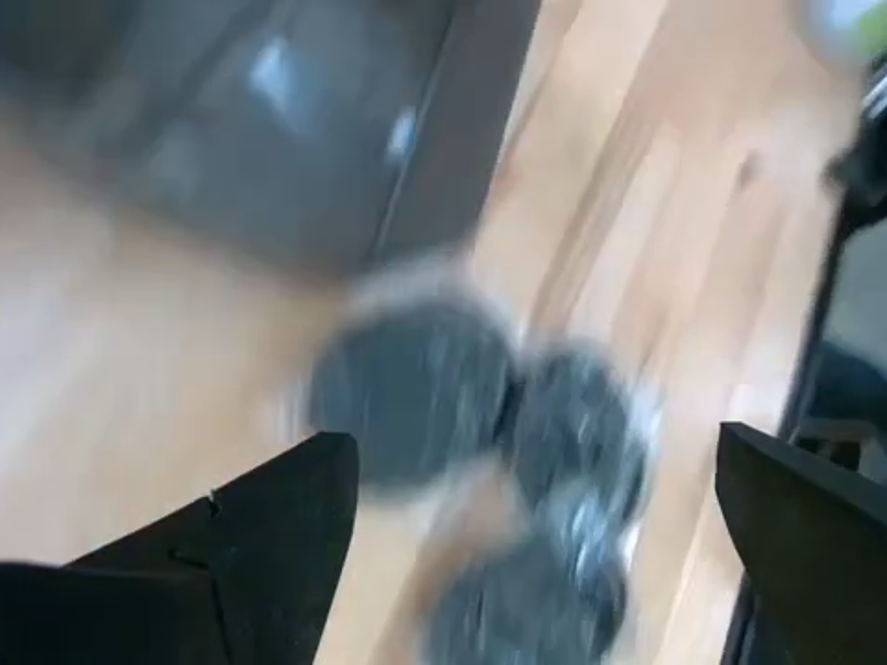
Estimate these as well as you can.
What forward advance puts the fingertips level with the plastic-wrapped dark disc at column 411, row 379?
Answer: Around 5.1 in to go.
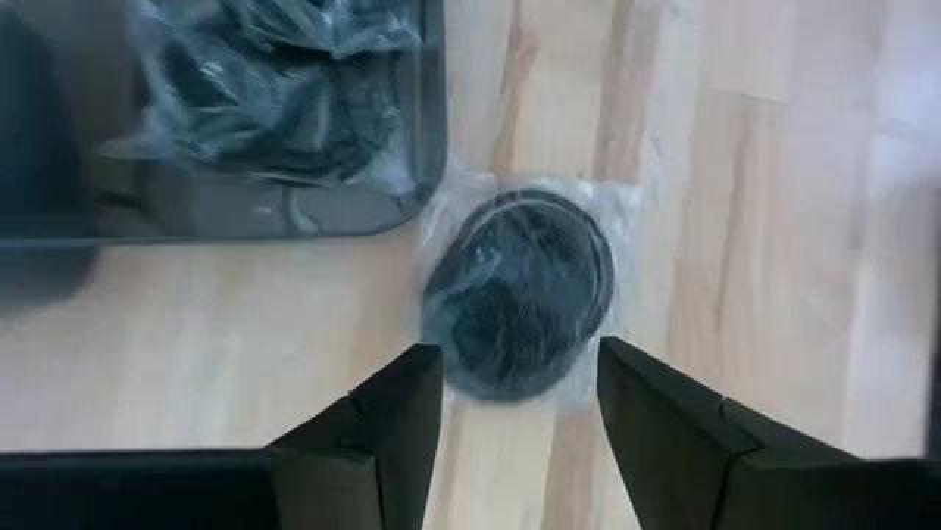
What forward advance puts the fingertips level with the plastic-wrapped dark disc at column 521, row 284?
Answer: Around 4.0 in to go.
